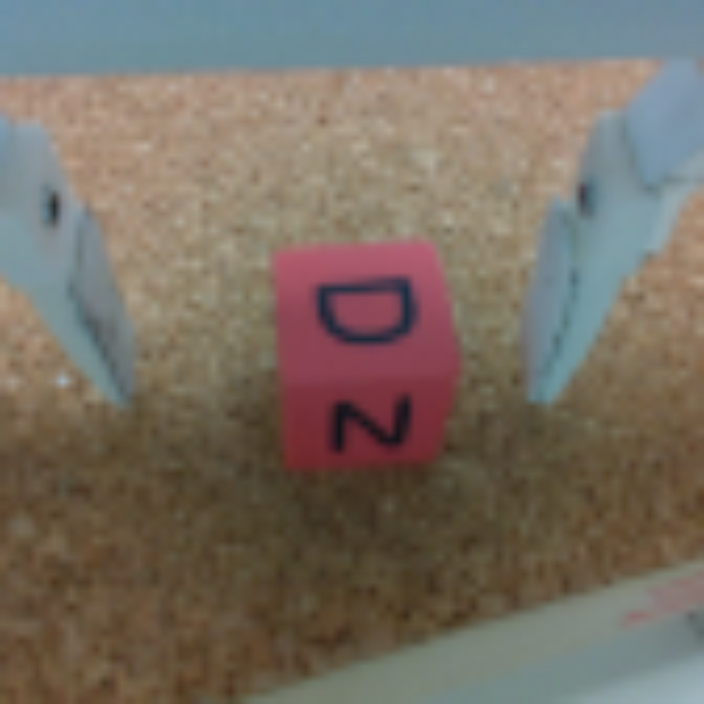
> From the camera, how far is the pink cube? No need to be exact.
17 centimetres.
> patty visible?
No.
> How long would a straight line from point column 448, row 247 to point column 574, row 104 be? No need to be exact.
7 centimetres.
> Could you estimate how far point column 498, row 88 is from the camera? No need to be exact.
27 centimetres.
